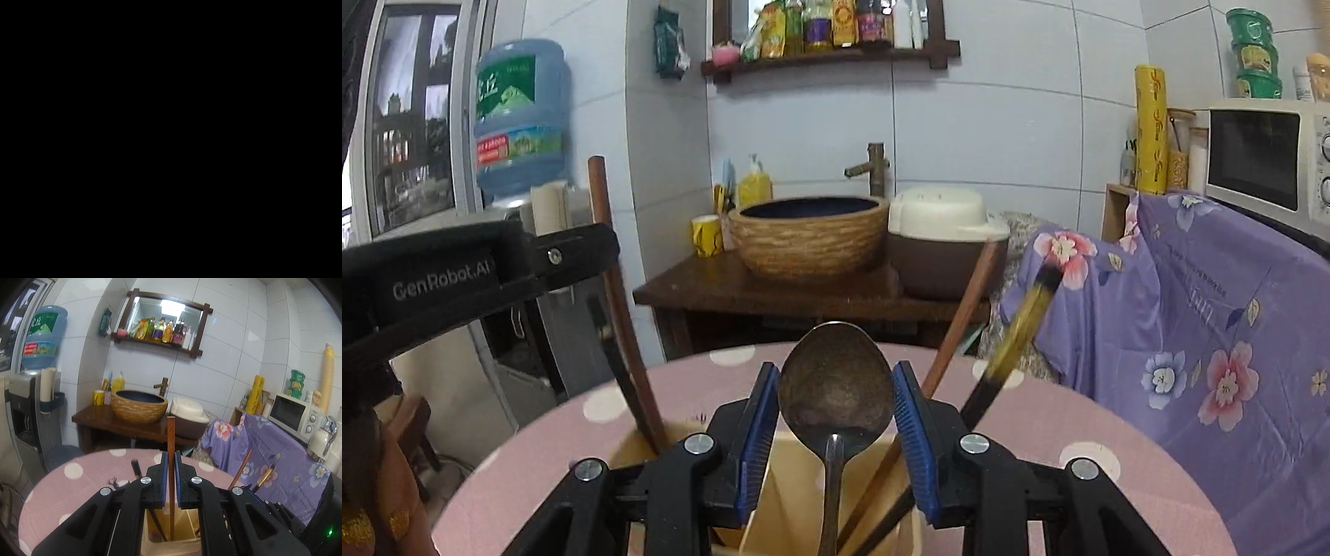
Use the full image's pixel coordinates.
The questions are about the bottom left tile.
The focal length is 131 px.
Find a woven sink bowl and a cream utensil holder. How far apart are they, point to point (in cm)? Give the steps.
Woven sink bowl: pixel (139, 406), depth ≈ 68.0 cm
Cream utensil holder: pixel (186, 524), depth ≈ 16.5 cm
Gap in the image plane ≈ 31.4 cm
Depth gap = 68.0 - 16.5 = 51.5 cm
Distance = sqrt(gap in the image plane^2 + depth gap^2) = sqrt(31.4^2 + 51.5^2) = 60.3 cm
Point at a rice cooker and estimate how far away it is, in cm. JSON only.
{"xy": [188, 410], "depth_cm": 66.2}
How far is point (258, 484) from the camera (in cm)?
15.0
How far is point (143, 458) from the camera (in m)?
0.476
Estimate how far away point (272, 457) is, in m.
0.625
